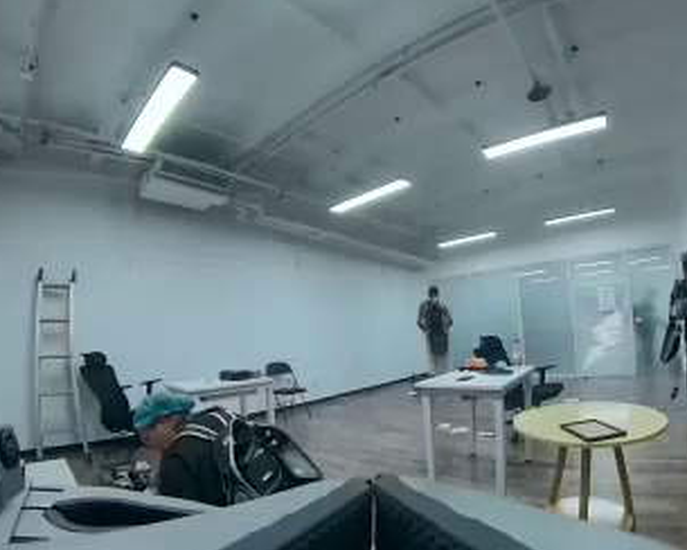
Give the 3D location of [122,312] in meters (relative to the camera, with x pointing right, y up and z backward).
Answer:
(-2.547, -0.381, -3.606)

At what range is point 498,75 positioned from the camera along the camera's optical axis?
3.13 meters

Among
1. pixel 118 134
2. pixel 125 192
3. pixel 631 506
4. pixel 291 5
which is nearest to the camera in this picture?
pixel 631 506

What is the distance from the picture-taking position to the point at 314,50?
2701 mm

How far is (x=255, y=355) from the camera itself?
187.43 inches

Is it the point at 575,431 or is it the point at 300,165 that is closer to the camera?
the point at 575,431

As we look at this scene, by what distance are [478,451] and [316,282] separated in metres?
3.85

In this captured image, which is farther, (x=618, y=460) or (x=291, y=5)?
(x=291, y=5)

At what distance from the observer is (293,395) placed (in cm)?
502.8

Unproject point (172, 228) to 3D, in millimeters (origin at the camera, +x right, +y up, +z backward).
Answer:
(-2199, 616, -4218)

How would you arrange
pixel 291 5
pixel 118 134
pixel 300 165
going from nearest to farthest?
pixel 291 5, pixel 118 134, pixel 300 165

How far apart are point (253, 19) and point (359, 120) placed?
190.0 centimetres

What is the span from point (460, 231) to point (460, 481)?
5.74 m

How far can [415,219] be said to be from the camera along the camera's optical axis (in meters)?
7.40

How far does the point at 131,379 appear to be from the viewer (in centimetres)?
351.8

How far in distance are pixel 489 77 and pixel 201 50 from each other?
108.93 inches

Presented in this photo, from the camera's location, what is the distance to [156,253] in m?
4.01

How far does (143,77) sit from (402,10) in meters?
2.26

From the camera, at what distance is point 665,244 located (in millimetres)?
4477

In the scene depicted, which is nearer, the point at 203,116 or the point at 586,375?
the point at 203,116

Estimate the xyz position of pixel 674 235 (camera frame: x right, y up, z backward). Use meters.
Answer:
(5.671, 0.839, -4.382)

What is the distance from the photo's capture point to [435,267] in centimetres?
726.3

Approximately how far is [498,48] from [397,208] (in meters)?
4.32
